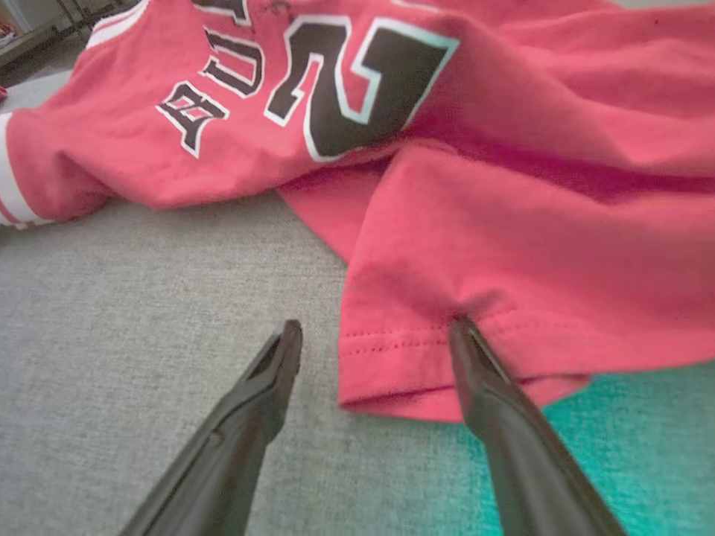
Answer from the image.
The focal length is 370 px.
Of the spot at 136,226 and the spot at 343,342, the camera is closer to the spot at 343,342.
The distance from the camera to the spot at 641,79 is 5.1 inches.
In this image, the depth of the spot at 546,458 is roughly 2.4 inches.
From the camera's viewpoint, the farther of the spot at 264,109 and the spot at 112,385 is the spot at 264,109.
